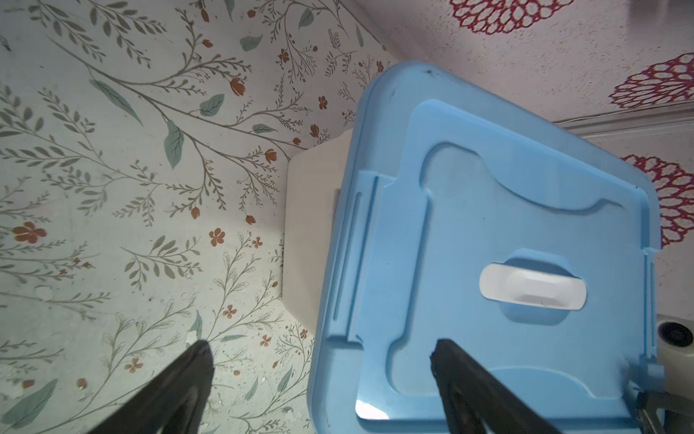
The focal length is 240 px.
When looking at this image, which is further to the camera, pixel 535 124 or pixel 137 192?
pixel 137 192

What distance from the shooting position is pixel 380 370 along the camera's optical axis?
0.479 feet

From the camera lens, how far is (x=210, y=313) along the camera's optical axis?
10.08 inches

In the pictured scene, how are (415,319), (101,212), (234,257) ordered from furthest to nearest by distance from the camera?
(234,257) → (101,212) → (415,319)

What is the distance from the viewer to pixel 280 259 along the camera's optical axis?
11.94 inches

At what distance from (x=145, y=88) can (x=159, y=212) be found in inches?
4.02

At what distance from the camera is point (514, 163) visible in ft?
0.540

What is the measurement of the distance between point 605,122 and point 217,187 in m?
0.859

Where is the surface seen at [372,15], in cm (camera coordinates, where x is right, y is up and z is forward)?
(7.8, 31.2, 40.4)

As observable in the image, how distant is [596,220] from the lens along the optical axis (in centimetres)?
18.9

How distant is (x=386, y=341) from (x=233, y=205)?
198 mm

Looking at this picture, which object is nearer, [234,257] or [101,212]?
[101,212]

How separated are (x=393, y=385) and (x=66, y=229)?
259 mm

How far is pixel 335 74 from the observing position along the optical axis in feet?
1.131

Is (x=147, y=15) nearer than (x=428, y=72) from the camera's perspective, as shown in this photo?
No

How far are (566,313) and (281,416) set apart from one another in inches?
12.95

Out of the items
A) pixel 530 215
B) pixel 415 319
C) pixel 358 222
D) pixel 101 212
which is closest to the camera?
pixel 358 222

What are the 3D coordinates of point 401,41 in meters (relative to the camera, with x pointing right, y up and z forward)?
(0.139, 0.301, 0.448)

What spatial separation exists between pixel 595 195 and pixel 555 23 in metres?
0.370

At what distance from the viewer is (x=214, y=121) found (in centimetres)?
24.8

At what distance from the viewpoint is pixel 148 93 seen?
213 millimetres

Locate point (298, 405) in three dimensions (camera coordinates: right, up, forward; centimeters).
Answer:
(-3.8, -24.6, 33.6)

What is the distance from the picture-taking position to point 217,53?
0.810 feet
